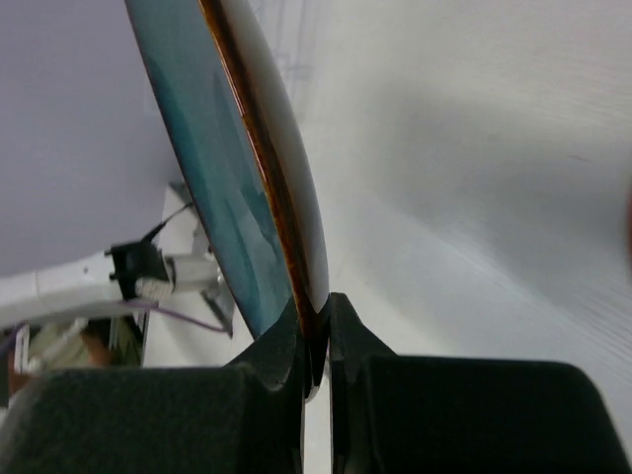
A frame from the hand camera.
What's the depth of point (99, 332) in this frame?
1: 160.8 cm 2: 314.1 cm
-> 1
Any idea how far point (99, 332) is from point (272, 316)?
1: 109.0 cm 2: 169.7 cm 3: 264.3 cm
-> 2
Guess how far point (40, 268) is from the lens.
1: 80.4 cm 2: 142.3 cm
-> 1
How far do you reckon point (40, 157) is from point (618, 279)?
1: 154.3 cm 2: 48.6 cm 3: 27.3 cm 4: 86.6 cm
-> 4
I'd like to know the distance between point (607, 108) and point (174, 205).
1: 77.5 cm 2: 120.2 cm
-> 1
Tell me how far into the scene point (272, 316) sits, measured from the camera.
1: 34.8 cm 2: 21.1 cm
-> 2
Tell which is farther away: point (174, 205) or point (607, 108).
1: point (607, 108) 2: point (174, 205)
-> 2
